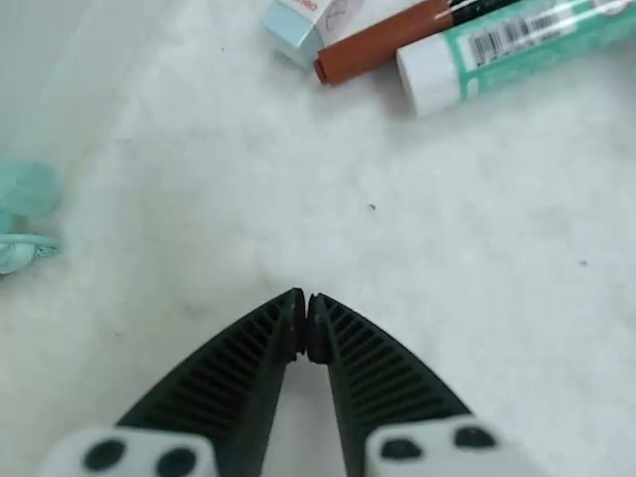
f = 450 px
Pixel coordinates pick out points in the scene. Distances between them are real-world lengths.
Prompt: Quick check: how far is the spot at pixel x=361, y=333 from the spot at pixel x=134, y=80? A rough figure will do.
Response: 13 cm

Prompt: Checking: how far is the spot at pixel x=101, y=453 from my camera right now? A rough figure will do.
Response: 7 cm

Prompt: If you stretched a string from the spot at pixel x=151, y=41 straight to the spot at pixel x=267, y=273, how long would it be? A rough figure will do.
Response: 10 cm

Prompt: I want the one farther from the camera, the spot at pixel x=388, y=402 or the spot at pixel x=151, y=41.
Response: the spot at pixel x=151, y=41

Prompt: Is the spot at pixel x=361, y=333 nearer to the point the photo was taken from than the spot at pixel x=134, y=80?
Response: yes

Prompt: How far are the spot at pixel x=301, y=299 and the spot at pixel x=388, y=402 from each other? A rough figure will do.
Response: 5 cm

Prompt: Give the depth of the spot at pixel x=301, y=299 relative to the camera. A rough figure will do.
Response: 13 cm

